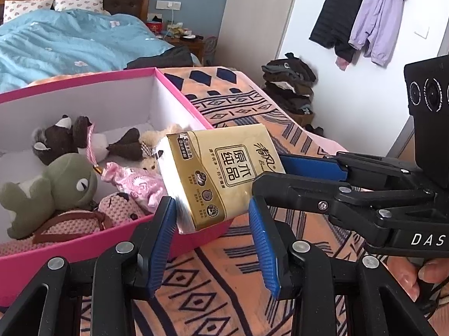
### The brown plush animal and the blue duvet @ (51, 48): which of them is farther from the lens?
the blue duvet

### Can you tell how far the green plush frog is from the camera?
7.9 inches

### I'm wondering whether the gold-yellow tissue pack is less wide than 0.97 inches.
no

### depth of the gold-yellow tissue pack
4.8 inches

